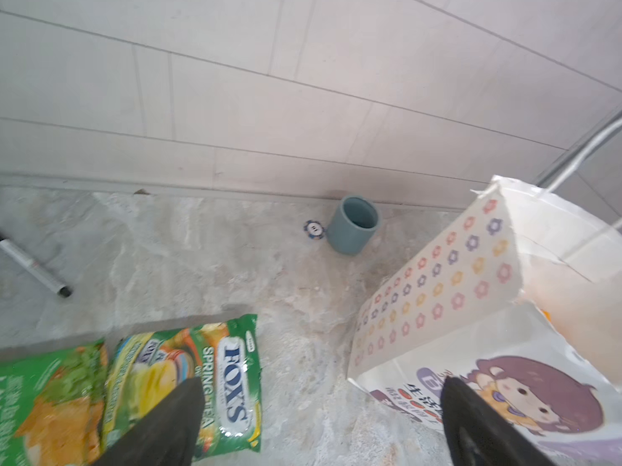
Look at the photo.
fingertips—the grey-blue cup at (345, 237) distance?
Options: 0.40 m | 0.23 m
=> 0.40 m
Is it a move to the right to line the TCP up with the green snack packet at (210, 351)?
Options: Yes | No
=> No
Forward distance along the tool axis, fingertips to the green snack packet at (210, 351)?
Options: 0.29 m | 0.10 m | 0.17 m
=> 0.17 m
